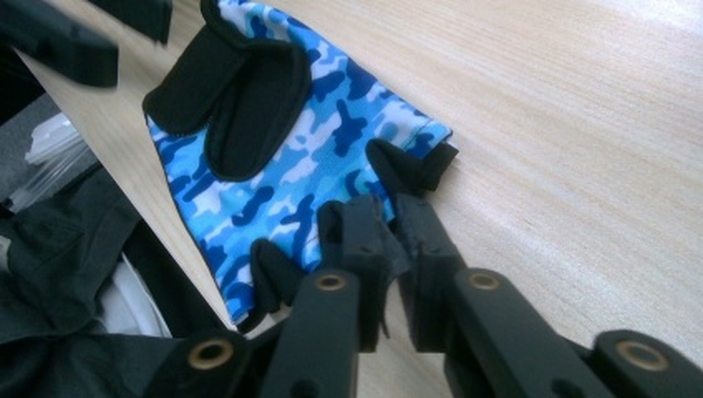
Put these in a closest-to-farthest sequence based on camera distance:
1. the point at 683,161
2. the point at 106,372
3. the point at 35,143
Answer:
the point at 683,161
the point at 106,372
the point at 35,143

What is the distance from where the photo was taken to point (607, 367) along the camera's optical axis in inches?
2.09

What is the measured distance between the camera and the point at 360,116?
0.125 m

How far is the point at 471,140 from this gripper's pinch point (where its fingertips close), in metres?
0.052

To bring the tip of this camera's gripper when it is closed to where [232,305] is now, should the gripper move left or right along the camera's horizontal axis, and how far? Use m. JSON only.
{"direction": "left", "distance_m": 0.039}

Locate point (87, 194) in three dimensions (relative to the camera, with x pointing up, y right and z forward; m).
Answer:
(0.003, -0.231, 0.313)

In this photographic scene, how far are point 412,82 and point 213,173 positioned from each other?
0.089m

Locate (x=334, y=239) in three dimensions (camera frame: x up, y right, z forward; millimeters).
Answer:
(-10, -4, 91)

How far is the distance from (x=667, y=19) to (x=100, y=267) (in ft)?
1.117

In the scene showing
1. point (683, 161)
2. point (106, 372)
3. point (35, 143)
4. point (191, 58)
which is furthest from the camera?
point (35, 143)

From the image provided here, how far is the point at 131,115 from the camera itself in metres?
0.194

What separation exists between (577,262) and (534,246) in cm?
1.3

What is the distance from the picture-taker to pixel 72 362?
0.221 m

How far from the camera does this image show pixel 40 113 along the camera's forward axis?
1.237 m

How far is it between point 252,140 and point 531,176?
100 millimetres

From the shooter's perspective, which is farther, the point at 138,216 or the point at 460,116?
the point at 138,216

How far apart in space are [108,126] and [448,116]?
0.179 meters

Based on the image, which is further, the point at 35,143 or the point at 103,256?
the point at 35,143

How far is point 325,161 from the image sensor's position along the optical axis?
0.405 feet

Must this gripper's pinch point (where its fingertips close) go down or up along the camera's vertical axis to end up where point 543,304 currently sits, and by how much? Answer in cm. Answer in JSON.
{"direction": "down", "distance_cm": 2.5}

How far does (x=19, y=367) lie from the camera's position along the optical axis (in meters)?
0.211

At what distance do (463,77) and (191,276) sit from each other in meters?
0.136

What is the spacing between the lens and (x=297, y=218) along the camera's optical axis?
10.0cm

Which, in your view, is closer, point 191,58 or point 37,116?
point 191,58

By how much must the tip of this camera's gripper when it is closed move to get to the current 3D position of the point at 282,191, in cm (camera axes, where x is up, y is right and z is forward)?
(0.9, -3.3, 1.4)

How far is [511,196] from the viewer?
0.402 ft

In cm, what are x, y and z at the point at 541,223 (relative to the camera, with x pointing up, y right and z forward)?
(-0.8, 6.2, 11.6)
